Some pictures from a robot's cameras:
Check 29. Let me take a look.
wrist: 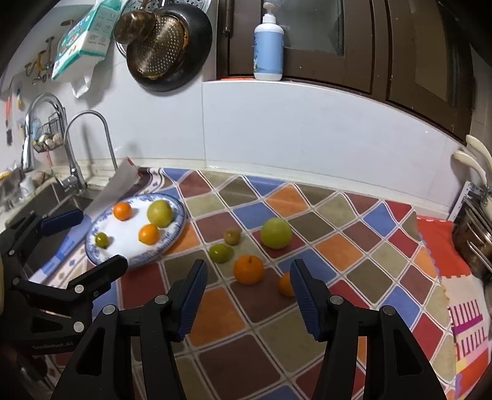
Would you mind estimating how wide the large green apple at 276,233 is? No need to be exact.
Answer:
It's about 5 cm across.
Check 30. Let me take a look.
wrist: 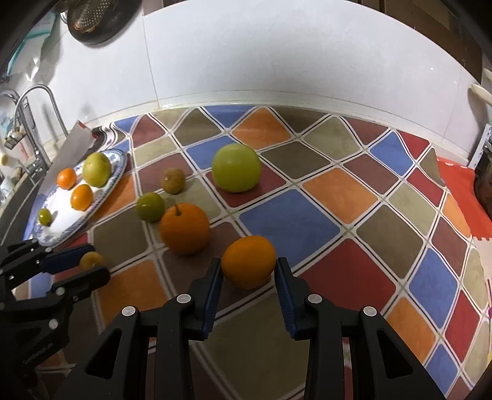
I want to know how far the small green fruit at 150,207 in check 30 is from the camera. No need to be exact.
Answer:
Roughly 16 cm from the viewpoint.
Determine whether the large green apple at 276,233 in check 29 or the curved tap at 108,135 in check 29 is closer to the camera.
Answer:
Looks like the large green apple.
